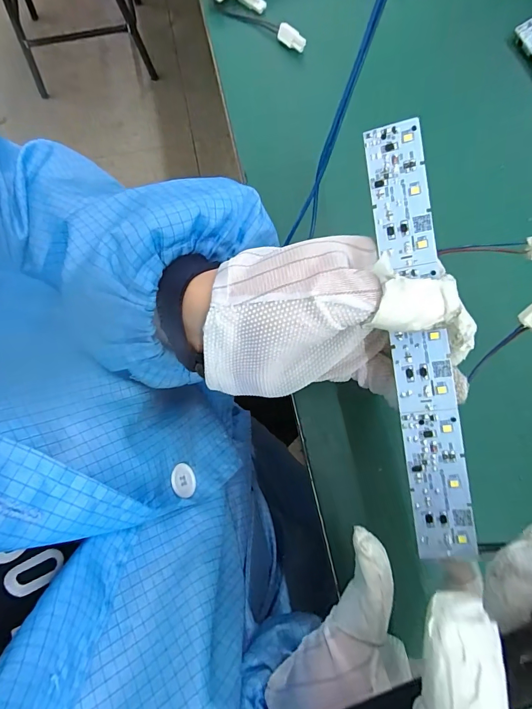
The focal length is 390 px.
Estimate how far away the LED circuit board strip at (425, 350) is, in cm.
17.2
